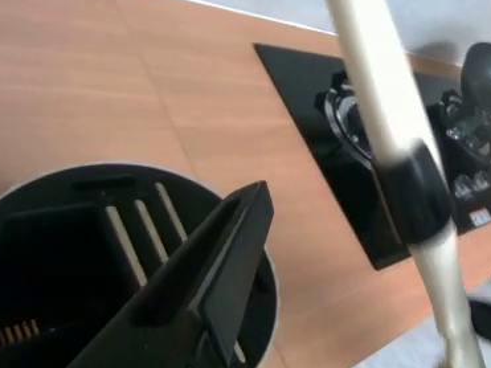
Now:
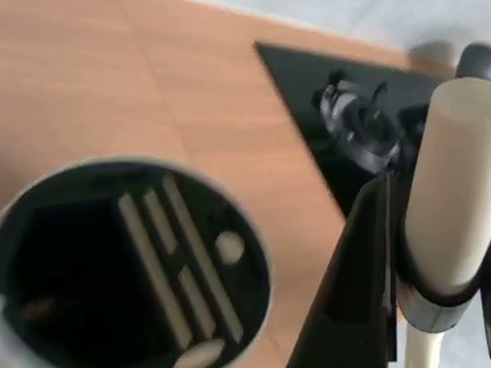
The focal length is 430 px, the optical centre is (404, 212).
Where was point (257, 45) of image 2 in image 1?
[256, 48]
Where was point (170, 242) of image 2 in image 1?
[162, 255]
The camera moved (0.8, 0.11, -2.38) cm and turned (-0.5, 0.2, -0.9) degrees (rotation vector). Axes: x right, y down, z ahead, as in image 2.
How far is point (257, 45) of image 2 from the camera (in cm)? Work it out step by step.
In image 1: (256, 48)
Lens distortion: small
Corrected for the turn = (256, 48) rotated by (0.5, -0.2, 0.9) degrees = (256, 41)
Shift in y = 41 - 45 = -4 px, too small to triangulate
Depth ≈ 72.9 cm
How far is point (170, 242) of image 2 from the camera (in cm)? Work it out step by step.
In image 1: (162, 255)
Lens distortion: small
Corrected for the turn = (162, 255) rotated by (0.5, -0.2, 0.9) degrees = (160, 247)
Shift in x = 160 - 170 = -10 px
Pixels from centre = 160 - 404 = -244 px
Depth = (focal length × move right - pixels from centre × move ahead) / shift = (430 × 0.8 - (-244) × (-2.38)) / (-10) = (344 - 580.72) / (-10) = -236.72 / (-10) = 23.7 cm
